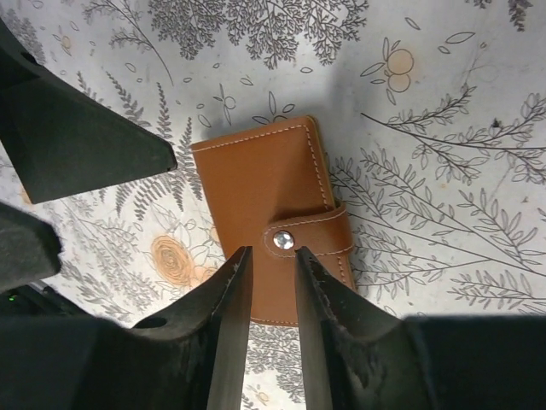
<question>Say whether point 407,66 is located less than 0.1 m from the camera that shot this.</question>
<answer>no</answer>
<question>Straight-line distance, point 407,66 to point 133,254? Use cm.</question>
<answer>approx. 23 cm</answer>
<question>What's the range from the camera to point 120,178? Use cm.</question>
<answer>approx. 17 cm</answer>
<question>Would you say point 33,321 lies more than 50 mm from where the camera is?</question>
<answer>no</answer>
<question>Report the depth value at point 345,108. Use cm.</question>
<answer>approx. 16 cm</answer>
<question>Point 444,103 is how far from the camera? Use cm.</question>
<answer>approx. 14 cm</answer>
